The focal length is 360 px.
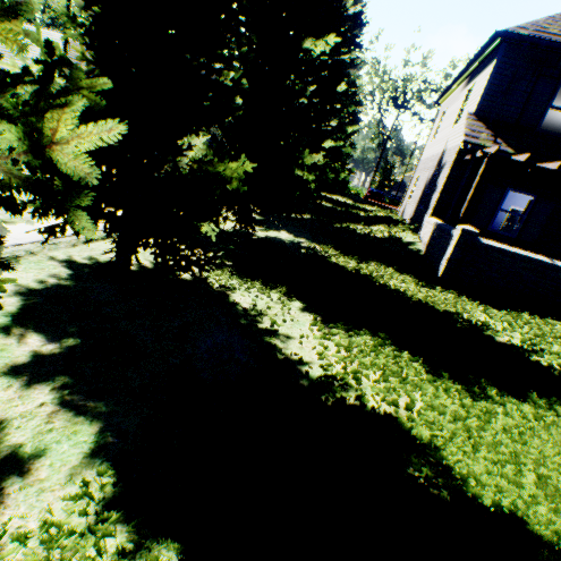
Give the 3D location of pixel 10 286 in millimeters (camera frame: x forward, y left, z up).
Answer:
(5258, 4049, -86)

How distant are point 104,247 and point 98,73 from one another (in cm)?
357

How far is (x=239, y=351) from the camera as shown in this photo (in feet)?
17.1

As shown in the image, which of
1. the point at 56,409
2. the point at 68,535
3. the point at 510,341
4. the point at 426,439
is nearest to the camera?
the point at 68,535

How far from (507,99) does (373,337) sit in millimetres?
11429

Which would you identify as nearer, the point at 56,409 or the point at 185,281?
the point at 56,409

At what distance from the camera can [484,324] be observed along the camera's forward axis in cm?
763

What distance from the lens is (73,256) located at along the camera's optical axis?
6.92 m

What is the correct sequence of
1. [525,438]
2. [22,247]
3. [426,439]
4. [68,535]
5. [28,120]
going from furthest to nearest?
[22,247]
[525,438]
[426,439]
[68,535]
[28,120]

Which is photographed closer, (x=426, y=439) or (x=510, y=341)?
(x=426, y=439)

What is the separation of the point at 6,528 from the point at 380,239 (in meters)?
13.2

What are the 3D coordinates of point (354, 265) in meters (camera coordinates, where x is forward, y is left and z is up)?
(10.70, -2.13, 0.42)

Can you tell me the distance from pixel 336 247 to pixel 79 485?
34.5ft

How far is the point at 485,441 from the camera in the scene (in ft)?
12.7

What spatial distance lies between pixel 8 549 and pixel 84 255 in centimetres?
581

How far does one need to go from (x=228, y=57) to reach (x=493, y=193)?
1136 centimetres

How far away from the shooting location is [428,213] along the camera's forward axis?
47.2ft

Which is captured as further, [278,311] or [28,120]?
[278,311]

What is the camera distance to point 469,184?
13.6 meters

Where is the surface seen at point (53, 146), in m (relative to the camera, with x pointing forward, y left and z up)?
(1.99, 1.28, 0.75)

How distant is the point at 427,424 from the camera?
13.1 feet

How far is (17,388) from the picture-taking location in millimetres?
3512

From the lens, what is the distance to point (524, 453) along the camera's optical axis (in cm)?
378
